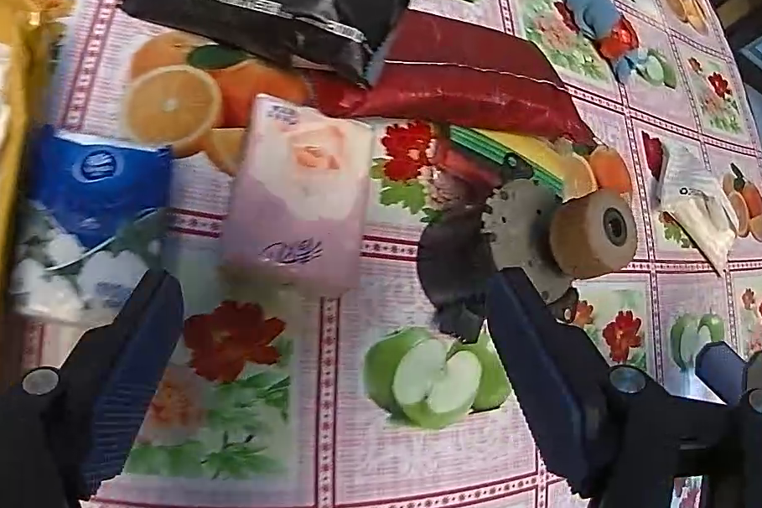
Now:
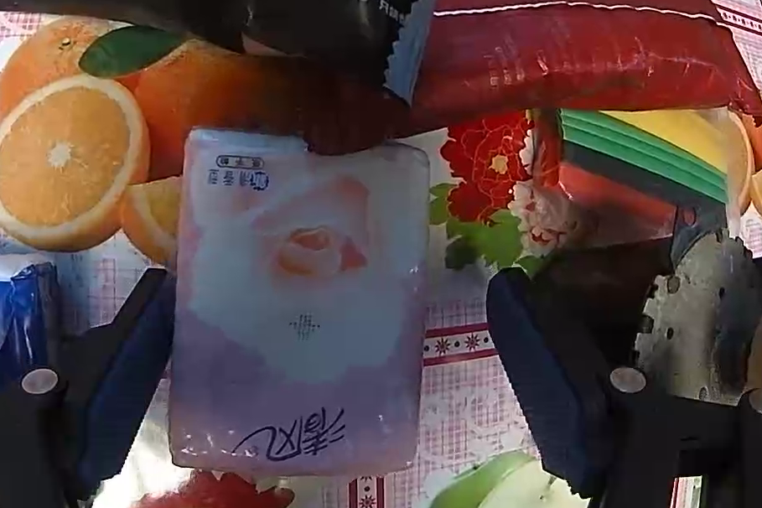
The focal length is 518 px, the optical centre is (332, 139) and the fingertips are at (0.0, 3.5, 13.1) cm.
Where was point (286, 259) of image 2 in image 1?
[301, 158]
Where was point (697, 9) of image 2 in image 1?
[543, 78]
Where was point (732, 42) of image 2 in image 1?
[569, 101]
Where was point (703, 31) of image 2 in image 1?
[544, 90]
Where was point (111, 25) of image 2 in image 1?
[206, 41]
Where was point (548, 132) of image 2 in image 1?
[444, 137]
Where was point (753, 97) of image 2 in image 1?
[582, 134]
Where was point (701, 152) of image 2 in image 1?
[545, 165]
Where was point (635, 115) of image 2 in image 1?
[500, 135]
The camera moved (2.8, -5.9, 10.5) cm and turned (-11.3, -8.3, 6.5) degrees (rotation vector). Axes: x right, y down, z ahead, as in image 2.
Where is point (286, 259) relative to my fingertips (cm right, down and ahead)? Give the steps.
Same point in image 1: (301, 158)
Lens distortion: small
Without the rotation = (301, 158) rotated by (11.3, 8.3, -6.5) degrees = (373, 54)
Parallax in y = 54 - 259 = -205 px
Pixels from centre = 54 - 139 = -85 px
Depth = (focal length * move down - pixels from centre * move ahead) / parallax = (518 * (-5.9) - (-85) * 10.5) / (-205) = (-3056.2 - (-892.5)) / (-205) = -2163.7 / (-205) = 10.6 cm
Right of the camera = (x - centre x) * depth / focal length = (286 - 332) * 10.6 / 518 = -0.9 cm
Down from the camera = (y - centre y) * depth / focal length = (259 - 139) * 10.6 / 518 = 2.5 cm
Offset = (right, down, depth) - fingertips = (-0.9, 2.5, 10.6) - (0.0, 3.5, 13.1) = (-0.9, -1.0, -2.5) cm
Would closing now pinch that exact spot? maybe
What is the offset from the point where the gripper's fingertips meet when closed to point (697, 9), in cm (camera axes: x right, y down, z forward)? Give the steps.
Same point in image 1: (543, 78)
Lens distortion: too large to triangulate
Depth by eye: about 14.0 cm
Right of the camera: about 12.4 cm
Down from the camera: about -4.4 cm
Offset = (right, down, depth) - fingertips = (12.4, -4.4, 14.0) - (0.0, 3.5, 13.1) = (12.4, -7.9, 0.9) cm
Would closing now pinch that exact spot? no
